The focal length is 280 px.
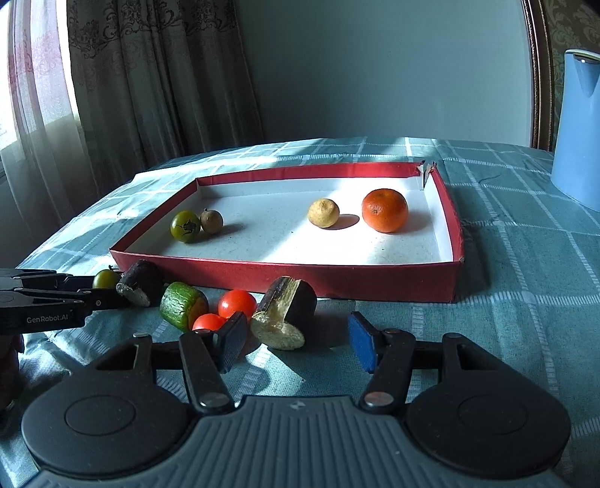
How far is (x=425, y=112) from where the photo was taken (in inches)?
34.41

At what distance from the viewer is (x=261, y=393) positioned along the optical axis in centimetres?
14.1

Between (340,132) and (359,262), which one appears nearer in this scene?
(359,262)

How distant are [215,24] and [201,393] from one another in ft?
4.727

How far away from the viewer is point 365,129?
41.42 inches

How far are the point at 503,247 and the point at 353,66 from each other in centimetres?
101.7

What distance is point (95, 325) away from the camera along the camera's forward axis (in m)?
0.201

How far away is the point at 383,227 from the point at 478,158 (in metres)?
0.314

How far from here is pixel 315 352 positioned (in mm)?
160

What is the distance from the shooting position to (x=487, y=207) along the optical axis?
256 millimetres

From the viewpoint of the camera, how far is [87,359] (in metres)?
0.165

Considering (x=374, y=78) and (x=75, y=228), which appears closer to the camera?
(x=75, y=228)

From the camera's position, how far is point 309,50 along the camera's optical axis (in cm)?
95.9

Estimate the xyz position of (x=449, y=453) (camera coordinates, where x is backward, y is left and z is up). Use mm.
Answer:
(-36, -28, -38)

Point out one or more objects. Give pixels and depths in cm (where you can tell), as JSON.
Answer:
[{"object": "red box", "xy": [338, 280], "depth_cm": 17.6}, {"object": "green tomato", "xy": [185, 226], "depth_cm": 27.7}, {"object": "orange", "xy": [384, 210], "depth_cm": 23.5}, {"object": "blue kettle", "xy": [578, 128]}]

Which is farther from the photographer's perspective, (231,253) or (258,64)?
(258,64)

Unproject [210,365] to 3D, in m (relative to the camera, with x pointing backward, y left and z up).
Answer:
(-0.071, 0.024, -0.032)

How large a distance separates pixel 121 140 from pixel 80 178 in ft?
0.703
